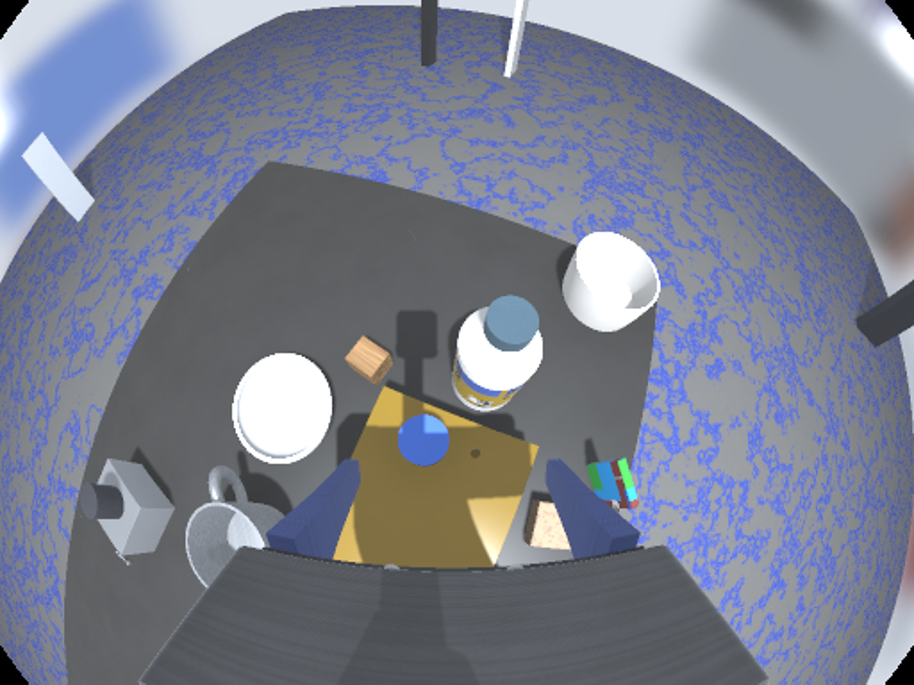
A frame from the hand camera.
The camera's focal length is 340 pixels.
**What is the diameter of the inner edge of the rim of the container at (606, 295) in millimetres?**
86 millimeters.

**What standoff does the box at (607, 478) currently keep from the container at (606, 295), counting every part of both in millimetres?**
126 millimeters.

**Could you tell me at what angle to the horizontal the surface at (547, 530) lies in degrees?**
0°.

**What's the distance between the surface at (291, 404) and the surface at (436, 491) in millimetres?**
149 millimeters.

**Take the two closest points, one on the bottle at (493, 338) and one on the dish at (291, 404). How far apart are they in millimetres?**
103 millimeters.

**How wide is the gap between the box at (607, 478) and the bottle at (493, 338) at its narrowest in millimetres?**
91 millimeters.

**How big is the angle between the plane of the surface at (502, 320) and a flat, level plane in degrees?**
0°.

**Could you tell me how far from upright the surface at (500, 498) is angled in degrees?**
90°.

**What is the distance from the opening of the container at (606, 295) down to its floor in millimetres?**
47 millimeters.

